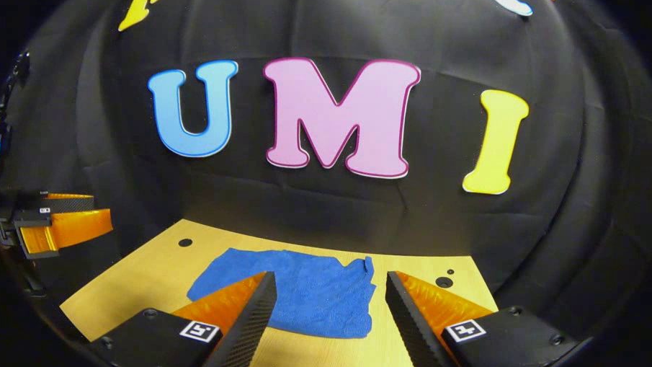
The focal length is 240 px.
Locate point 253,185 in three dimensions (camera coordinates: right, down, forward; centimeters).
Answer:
(-20.2, 0.8, 62.4)

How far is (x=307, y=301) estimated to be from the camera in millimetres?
483

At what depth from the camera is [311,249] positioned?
717mm

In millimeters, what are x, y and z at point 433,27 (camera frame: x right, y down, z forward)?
(246, -393, 360)

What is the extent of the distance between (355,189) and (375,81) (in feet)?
0.99

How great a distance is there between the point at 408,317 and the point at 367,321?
439mm

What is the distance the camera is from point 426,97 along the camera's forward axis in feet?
1.45

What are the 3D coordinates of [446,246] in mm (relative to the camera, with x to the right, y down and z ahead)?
(382, 229, 634)

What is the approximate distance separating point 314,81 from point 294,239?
52.3cm

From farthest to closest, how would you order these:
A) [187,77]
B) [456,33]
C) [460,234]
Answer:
1. [460,234]
2. [187,77]
3. [456,33]

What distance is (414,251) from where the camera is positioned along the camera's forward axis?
2.180ft

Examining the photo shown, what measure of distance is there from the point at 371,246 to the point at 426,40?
656 millimetres

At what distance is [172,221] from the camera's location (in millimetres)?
777

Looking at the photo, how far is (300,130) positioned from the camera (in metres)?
0.52

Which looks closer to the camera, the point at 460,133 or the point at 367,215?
the point at 460,133

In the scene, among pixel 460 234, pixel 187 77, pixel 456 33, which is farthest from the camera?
pixel 460 234

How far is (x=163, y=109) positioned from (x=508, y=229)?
3.726 ft

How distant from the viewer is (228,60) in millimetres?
454

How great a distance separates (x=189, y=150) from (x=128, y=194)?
0.32m

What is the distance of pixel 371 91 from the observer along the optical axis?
0.45 m

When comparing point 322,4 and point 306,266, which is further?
point 306,266

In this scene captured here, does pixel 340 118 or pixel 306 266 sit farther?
pixel 306 266

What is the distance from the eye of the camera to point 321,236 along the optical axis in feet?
2.25
